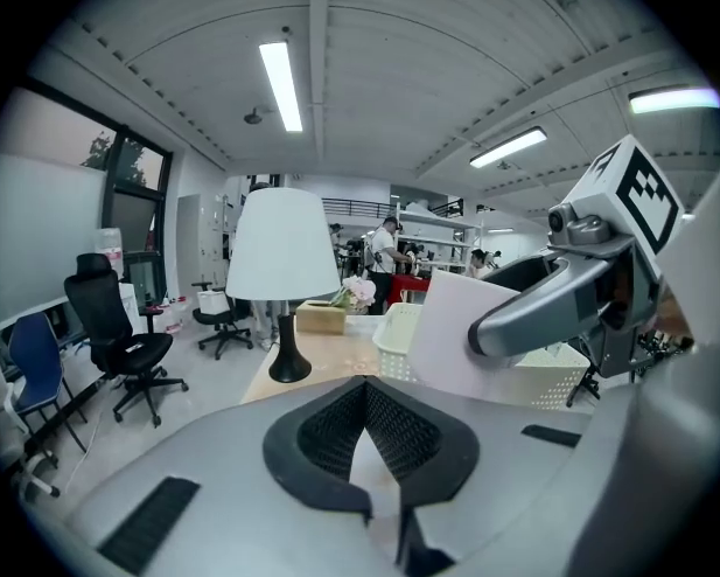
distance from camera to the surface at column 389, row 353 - 22.3 cm
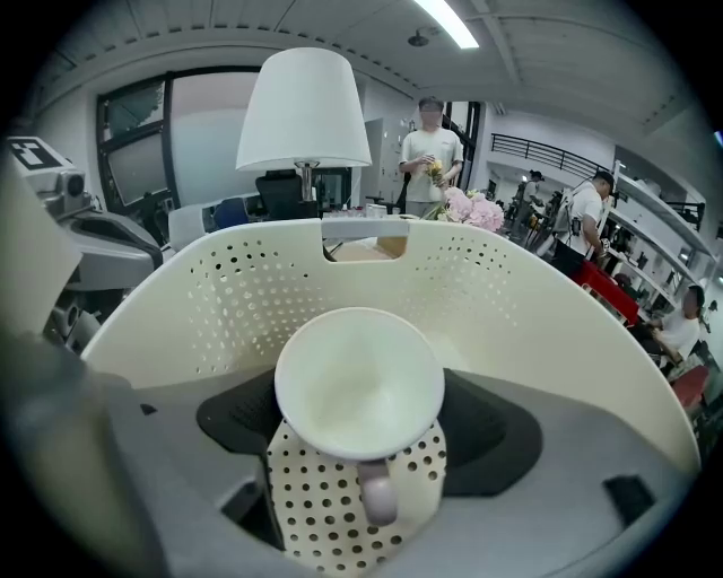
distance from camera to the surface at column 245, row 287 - 12.4 cm
